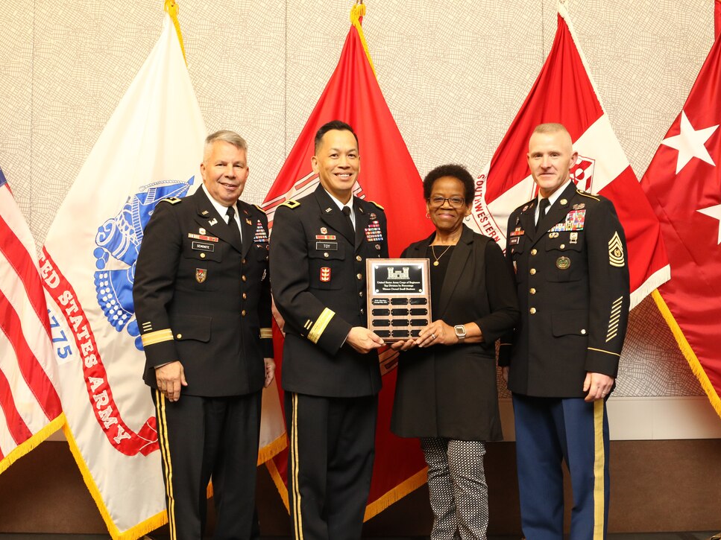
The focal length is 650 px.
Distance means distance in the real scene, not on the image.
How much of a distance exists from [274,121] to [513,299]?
5.51 feet

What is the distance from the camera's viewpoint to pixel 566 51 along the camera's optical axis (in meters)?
3.07

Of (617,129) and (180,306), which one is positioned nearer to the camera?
(180,306)

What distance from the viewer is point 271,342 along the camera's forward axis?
2.64m

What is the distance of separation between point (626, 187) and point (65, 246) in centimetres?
253

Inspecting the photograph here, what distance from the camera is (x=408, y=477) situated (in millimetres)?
3007

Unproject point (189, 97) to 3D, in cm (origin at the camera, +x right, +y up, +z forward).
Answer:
(-80, 81, 305)

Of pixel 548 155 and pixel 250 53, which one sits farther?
pixel 250 53

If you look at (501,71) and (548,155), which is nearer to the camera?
(548,155)

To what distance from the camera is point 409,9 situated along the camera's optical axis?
11.3ft

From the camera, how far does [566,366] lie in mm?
2322

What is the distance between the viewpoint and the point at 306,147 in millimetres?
3127

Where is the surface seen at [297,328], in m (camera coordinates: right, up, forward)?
(-0.23, -0.21, 2.36)

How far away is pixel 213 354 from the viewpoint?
2.33 meters

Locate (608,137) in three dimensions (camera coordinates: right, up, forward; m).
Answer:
(1.14, 0.61, 2.96)

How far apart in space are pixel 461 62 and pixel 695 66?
1.24 meters

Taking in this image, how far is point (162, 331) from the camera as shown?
226 centimetres

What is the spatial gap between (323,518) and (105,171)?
1781 mm

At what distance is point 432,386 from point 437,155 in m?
1.46

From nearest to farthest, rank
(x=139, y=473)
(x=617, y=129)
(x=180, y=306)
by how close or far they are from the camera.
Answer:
(x=180, y=306) → (x=139, y=473) → (x=617, y=129)

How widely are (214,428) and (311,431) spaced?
36cm

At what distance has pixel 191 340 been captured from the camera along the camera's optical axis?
233cm

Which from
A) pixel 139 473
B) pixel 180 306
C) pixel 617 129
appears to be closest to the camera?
pixel 180 306
